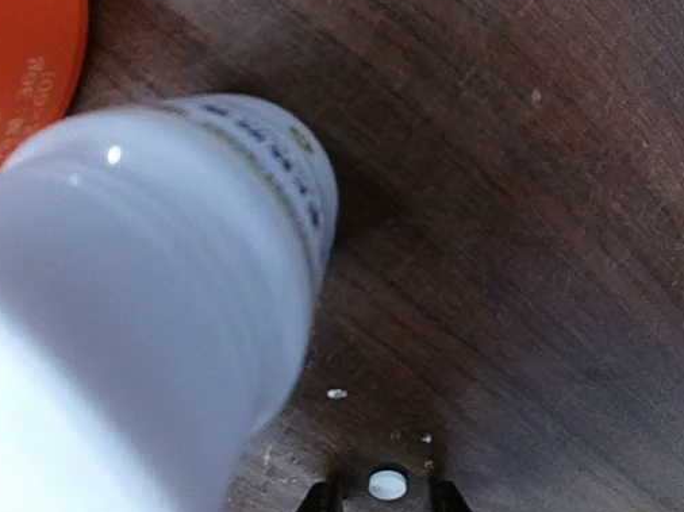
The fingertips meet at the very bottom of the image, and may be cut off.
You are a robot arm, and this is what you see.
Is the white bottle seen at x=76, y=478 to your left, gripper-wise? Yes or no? yes
